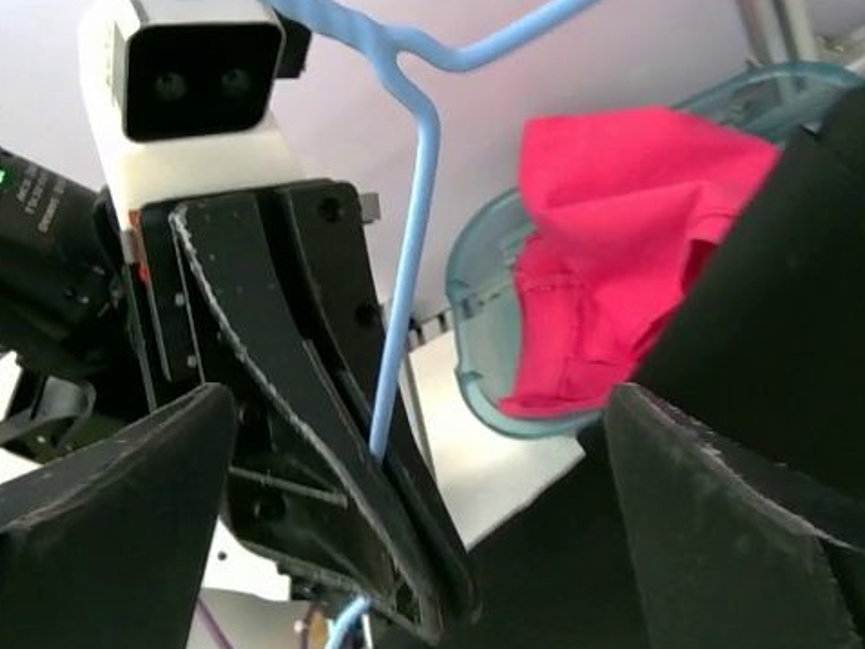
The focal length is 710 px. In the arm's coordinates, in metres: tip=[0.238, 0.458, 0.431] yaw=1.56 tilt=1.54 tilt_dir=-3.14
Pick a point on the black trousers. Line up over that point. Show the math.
Black trousers: at (813, 345)
Where the gripper would land: (607, 560)
Error right in the picture: about 0.079 m
Error up in the picture: about 0.041 m
Picture right, in the arm's axes = (cos(yaw), sin(yaw)) = (cos(1.56), sin(1.56)) = (0.011, 1.000)
Picture up, in the arm's axes = (-sin(yaw), cos(yaw)) = (-1.000, 0.011)
Move = error right * picture right + error up * picture up = 0.079 * (0.011, 1.000) + 0.041 * (-1.000, 0.011) = (-0.040, 0.079) m
New position = tip + move = (0.238, 0.458) + (-0.040, 0.079) = (0.198, 0.537) m
Length of the move = sqrt((-0.040)^2 + 0.079^2) = 0.089 m
Lined up before moving (within 0.02 m)? 0.089 >= 0.02, so no
